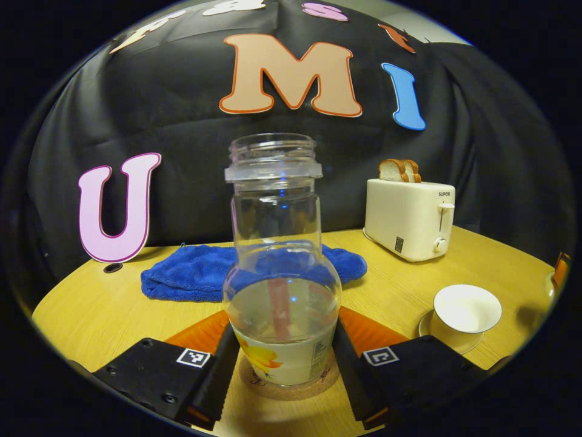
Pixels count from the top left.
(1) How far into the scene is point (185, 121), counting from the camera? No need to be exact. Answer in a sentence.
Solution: I'd say 0.34 meters.
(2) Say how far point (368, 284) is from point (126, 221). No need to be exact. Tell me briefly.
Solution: Estimated: 0.51 meters.
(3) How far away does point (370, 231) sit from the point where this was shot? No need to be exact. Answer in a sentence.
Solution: I'd say 0.44 meters.
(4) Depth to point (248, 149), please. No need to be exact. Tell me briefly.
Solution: 0.07 meters.
